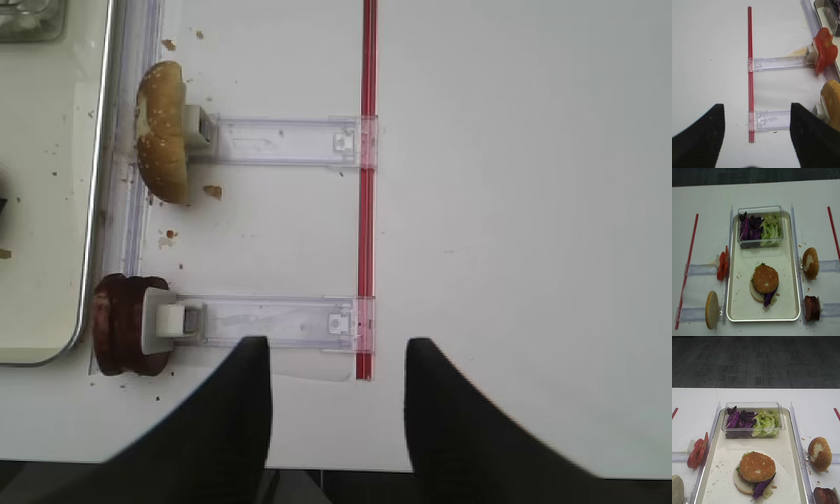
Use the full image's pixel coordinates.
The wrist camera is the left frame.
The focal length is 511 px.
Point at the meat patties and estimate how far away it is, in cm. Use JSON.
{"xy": [121, 326], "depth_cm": 29.9}
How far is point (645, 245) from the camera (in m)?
0.363
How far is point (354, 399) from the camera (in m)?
0.346
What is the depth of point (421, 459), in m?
0.101
